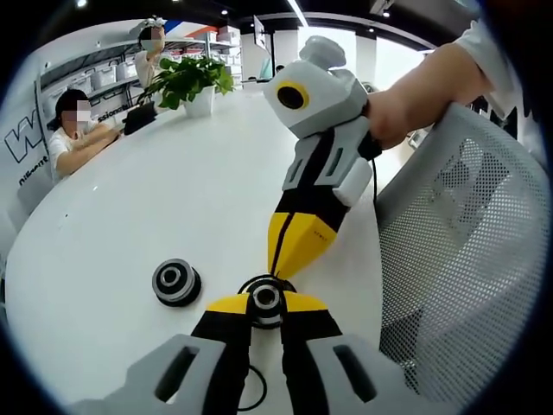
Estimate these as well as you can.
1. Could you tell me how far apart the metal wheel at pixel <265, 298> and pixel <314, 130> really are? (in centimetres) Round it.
Roughly 15 centimetres
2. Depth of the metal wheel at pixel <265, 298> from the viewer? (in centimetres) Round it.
Roughly 13 centimetres
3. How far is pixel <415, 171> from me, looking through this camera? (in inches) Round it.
Roughly 7 inches
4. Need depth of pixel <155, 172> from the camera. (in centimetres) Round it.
Roughly 31 centimetres
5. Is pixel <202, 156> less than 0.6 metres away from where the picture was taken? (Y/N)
Y
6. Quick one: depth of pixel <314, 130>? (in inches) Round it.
Roughly 6 inches
